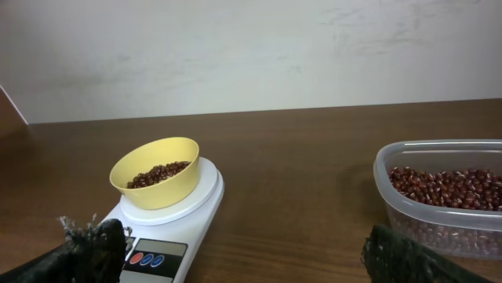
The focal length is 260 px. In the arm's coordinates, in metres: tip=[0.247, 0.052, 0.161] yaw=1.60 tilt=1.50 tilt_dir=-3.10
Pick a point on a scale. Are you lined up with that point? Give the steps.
Scale: at (169, 228)
Spot straight below the gripper: below the picture
Error right in the picture ≈ -0.126 m
Error up in the picture ≈ 0.158 m
Picture right, in the arm's axes = (cos(yaw), sin(yaw)) = (cos(1.60), sin(1.60)) = (-0.029, 1.000)
Picture up, in the arm's axes = (-sin(yaw), cos(yaw)) = (-1.000, -0.029)
Move = error right × picture right + error up × picture up = -0.126 × (-0.029, 1.000) + 0.158 × (-1.000, -0.029) = (-0.154, -0.131) m
Goal = tip + move = (0.247, 0.052) + (-0.154, -0.131) = (0.093, -0.079) m
Length of the move = √((-0.154)² + (-0.131)²) = 0.202 m
Lined up (within 0.02 m)? 0.202 ≥ 0.02, so no
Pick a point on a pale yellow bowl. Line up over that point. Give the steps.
Pale yellow bowl: at (171, 149)
Spot straight below the gripper: below the picture
Error right in the picture ≈ -0.141 m
Error up in the picture ≈ 0.274 m
Picture right, in the arm's axes = (cos(yaw), sin(yaw)) = (cos(1.60), sin(1.60)) = (-0.029, 1.000)
Picture up, in the arm's axes = (-sin(yaw), cos(yaw)) = (-1.000, -0.029)
Move = error right × picture right + error up × picture up = -0.141 × (-0.029, 1.000) + 0.274 × (-1.000, -0.029) = (-0.270, -0.149) m
Goal = tip + move = (0.247, 0.052) + (-0.270, -0.149) = (-0.023, -0.097) m
Length of the move = √((-0.270)² + (-0.149)²) = 0.308 m
Lined up before the move (within 0.02 m)? 0.308 ≥ 0.02, so no
